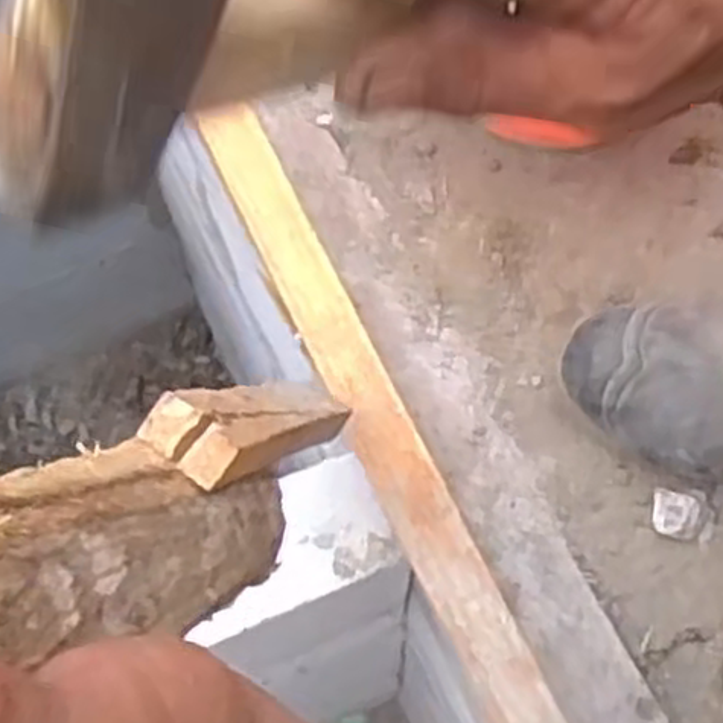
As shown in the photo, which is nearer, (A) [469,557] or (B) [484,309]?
(A) [469,557]

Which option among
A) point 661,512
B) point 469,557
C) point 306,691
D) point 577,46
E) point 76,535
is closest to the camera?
point 577,46

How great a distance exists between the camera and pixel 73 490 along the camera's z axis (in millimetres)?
305

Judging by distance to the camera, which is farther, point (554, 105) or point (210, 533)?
point (210, 533)

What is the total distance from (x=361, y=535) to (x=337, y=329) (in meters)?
0.125

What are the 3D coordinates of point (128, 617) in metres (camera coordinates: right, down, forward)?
(-0.064, 0.070, 0.303)

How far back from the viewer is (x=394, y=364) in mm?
684

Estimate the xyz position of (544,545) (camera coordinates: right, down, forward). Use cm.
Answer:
(10.7, 10.8, 63.8)

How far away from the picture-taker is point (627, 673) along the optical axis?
23.97 inches

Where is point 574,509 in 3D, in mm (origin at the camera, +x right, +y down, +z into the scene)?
(127, 88, 648)

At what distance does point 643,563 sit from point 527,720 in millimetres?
139

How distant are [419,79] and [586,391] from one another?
0.410m

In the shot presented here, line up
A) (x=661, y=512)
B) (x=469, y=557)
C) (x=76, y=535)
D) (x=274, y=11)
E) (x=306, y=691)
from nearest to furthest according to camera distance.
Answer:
1. (x=274, y=11)
2. (x=76, y=535)
3. (x=469, y=557)
4. (x=661, y=512)
5. (x=306, y=691)

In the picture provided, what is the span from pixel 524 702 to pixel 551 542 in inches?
4.64

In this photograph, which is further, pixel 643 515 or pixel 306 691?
pixel 306 691

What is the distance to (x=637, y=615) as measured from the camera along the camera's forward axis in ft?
2.050

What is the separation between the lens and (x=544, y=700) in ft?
1.779

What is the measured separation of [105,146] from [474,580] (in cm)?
42.3

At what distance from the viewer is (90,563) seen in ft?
0.948

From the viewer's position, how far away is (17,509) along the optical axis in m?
0.276

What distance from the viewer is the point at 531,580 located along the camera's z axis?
63.0 centimetres

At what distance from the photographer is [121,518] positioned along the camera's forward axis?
314 mm

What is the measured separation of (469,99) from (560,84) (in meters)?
0.021
